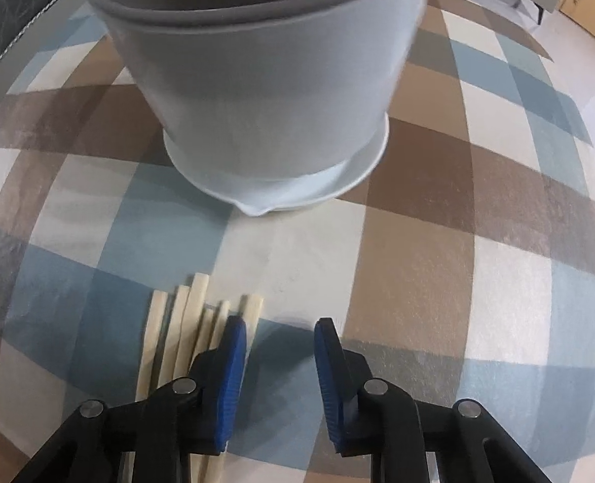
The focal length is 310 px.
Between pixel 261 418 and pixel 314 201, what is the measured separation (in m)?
0.10

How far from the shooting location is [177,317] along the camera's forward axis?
12.8 centimetres

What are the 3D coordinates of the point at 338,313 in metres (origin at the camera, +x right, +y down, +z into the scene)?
(0.018, 0.031, 0.134)

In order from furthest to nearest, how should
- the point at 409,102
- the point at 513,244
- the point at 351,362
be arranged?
the point at 409,102 > the point at 513,244 > the point at 351,362

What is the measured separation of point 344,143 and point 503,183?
121mm

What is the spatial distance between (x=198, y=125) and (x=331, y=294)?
88 millimetres

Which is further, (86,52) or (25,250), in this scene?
(86,52)

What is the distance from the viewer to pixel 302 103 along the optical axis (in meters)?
0.08

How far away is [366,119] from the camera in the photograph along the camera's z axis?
0.337 ft

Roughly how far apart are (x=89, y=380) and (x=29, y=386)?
0.161 ft

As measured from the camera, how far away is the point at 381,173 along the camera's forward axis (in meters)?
0.16

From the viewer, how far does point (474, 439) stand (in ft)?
0.17

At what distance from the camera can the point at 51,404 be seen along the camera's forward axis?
0.361 feet

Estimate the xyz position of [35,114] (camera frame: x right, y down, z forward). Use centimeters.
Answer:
(-21.4, -10.7, 17.3)

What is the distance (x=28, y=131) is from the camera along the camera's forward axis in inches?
6.59

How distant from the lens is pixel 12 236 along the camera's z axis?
0.456 ft

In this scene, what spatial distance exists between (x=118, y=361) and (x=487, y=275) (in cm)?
18.8

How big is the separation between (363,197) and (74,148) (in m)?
0.18

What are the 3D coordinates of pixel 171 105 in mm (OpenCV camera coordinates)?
(-38, -41, 83)

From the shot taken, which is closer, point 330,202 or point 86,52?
point 330,202

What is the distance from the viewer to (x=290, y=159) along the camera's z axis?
106 mm

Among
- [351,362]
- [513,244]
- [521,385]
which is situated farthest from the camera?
[513,244]
